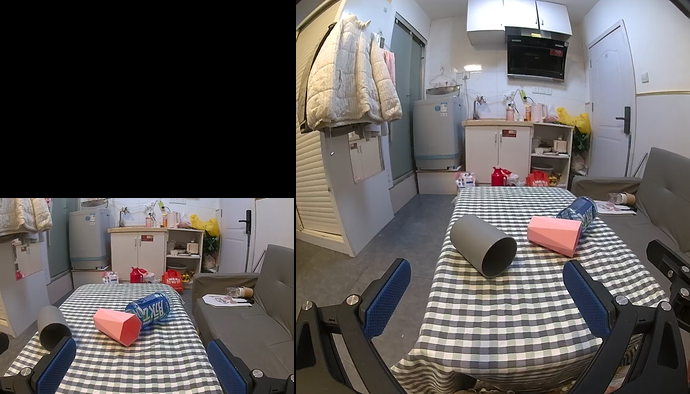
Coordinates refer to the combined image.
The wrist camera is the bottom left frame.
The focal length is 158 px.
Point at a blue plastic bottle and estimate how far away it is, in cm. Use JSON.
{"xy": [150, 309], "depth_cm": 36.1}
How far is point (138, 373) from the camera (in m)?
0.245
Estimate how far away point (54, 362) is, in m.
0.074
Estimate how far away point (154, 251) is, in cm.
195.4
